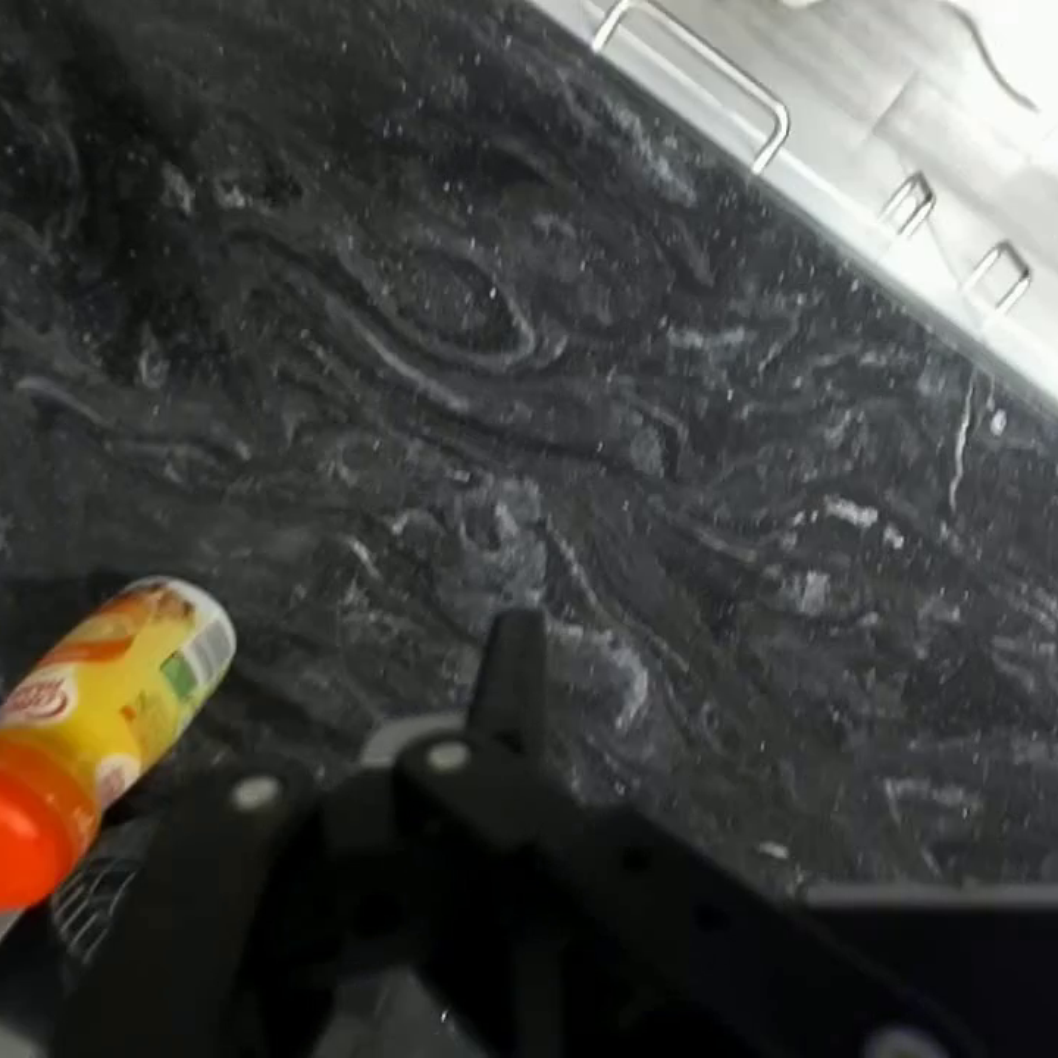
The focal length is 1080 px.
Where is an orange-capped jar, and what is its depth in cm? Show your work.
Position in the image: (75, 735)
Edges: (15, 688), (123, 796)
Span in the image = sqrt((123 - 15)^2 + (796 - 688)^2) = 153 px
Physical span ≈ 6.4 cm
Depth = focal length * physical span / span in the image = 1080 * 6.4 / 153 = 45.2 cm
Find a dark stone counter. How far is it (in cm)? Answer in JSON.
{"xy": [412, 368], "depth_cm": 47.0}
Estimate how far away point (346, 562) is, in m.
0.52
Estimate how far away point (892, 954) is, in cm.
9.0
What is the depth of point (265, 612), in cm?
53.7
